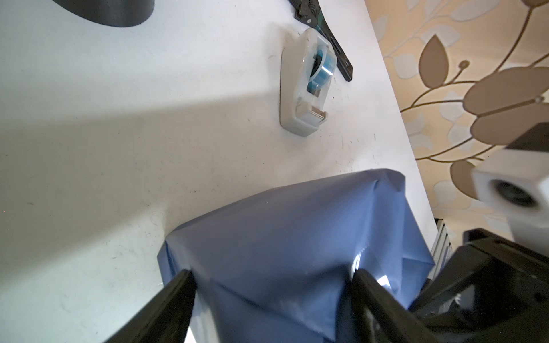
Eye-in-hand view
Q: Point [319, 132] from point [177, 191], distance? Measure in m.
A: 0.212 metres
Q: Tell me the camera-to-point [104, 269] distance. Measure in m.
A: 0.135 metres
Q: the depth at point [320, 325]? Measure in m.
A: 0.076 metres
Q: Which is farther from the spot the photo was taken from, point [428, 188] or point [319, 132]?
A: point [428, 188]
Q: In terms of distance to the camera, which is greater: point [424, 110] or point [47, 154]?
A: point [424, 110]
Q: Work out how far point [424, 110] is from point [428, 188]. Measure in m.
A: 0.216 metres
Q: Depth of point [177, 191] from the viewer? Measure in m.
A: 0.169 metres
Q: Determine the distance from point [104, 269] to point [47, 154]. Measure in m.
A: 0.082 metres
